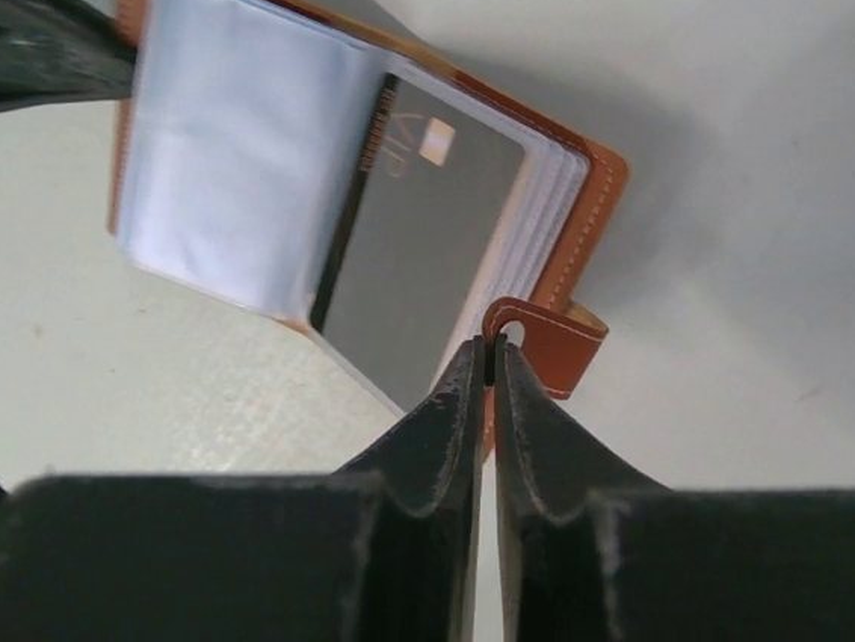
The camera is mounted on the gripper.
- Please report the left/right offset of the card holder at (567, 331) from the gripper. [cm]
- Right by 1.9 centimetres
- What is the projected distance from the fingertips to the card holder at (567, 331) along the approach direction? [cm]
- Approx. 0.8 centimetres
